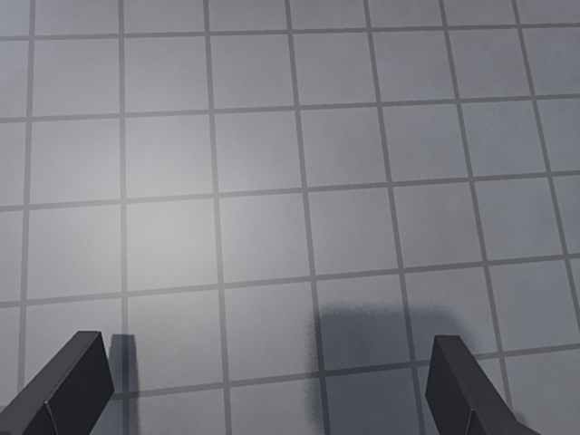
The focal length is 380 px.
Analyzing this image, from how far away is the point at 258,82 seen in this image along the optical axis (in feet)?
0.486

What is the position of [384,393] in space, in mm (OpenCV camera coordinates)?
(32, 60, 132)

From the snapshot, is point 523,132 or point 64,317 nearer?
point 64,317

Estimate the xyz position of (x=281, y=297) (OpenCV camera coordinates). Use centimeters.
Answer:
(-0.3, 2.8, 13.4)

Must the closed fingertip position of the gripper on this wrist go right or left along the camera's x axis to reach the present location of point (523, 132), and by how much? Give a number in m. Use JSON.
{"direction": "right", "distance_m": 0.100}

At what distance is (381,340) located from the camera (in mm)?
135

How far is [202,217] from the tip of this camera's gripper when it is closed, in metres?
0.055

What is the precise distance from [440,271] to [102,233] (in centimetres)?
12.1

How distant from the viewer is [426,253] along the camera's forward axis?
14.2cm

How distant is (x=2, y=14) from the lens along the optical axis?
0.144 m

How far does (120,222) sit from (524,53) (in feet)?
0.569

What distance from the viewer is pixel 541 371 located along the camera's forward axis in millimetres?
137

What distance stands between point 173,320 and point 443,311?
0.312 feet

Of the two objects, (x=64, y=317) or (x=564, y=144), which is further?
(x=564, y=144)

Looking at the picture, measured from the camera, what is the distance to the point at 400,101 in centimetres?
15.1

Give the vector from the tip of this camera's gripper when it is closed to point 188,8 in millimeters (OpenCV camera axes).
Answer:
(-33, -126, 37)

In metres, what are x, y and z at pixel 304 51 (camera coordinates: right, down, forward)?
(0.006, -0.066, 0.152)

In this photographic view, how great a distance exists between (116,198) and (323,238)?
7.5 cm

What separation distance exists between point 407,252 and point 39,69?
15.1 centimetres

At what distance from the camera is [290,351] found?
0.132 meters

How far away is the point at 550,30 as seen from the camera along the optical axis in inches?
6.42

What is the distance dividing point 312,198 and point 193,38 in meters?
0.078

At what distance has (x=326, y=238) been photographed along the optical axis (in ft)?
0.458
